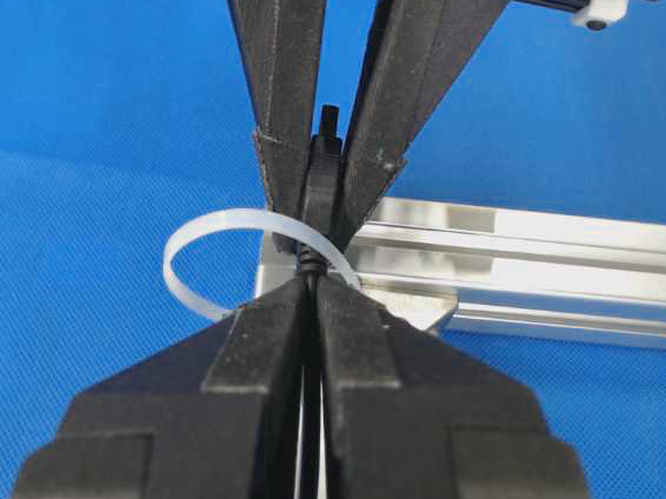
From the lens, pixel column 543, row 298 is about 21.9 cm away.
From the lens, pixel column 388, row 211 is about 22.5 cm away.
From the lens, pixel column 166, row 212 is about 25.1 cm away.
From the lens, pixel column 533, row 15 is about 32.9 cm away.
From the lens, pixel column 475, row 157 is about 28.2 cm away.
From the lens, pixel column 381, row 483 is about 7.7 cm away.
